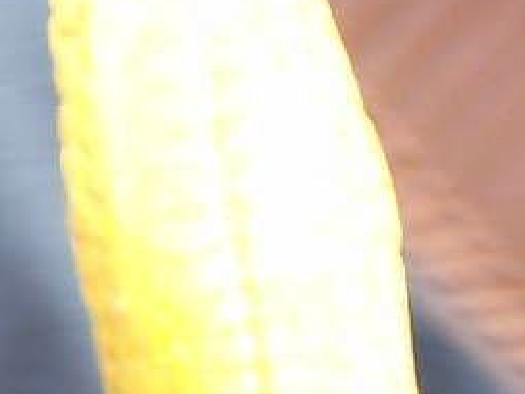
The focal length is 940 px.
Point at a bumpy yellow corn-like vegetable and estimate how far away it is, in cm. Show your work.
Pixel: (237, 231)
Endpoints: (87, 305), (402, 264)
Apparent size = sqrt((402 - 87)^2 + (305 - 264)^2) = 318 px
True size ≈ 3.5 cm
Distance = focal length * true size / apparent size = 940 * 3.5 / 318 = 10.3 cm
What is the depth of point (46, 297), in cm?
41.9
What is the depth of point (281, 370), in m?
0.10
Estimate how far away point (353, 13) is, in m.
0.39
